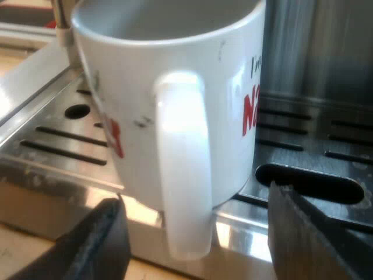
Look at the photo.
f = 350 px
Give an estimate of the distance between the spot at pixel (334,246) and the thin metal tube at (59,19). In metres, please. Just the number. 0.259
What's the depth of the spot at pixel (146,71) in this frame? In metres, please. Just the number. 0.127
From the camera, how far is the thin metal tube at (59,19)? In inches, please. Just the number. 10.7
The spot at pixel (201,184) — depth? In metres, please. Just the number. 0.122
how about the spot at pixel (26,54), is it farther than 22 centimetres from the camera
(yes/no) Yes
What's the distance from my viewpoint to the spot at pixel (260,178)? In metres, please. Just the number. 0.206
